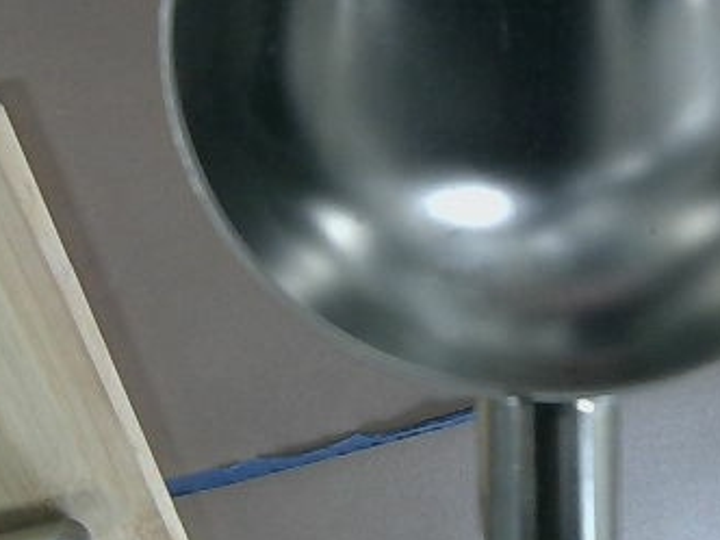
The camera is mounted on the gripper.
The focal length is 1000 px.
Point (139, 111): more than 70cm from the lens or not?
No.
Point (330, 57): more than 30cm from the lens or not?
No.
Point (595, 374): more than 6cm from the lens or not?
Yes.
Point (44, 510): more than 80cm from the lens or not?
No.
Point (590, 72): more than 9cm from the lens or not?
Yes.
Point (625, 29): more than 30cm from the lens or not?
No.
